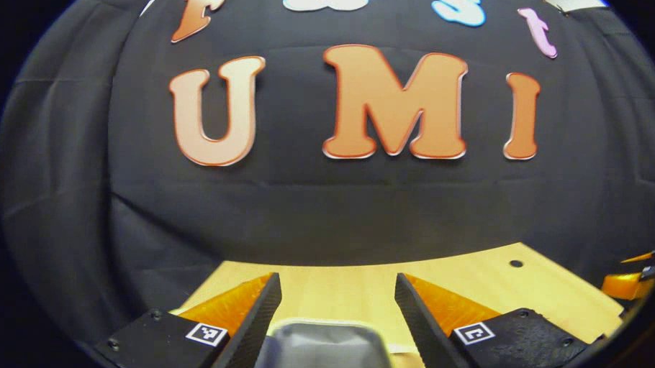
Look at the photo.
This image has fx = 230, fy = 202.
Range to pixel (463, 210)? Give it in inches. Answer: approx. 24.2 inches
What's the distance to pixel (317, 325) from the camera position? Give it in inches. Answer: approx. 15.2 inches
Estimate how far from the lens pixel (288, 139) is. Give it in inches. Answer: approx. 22.3 inches
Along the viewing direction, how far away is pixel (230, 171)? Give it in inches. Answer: approx. 23.8 inches
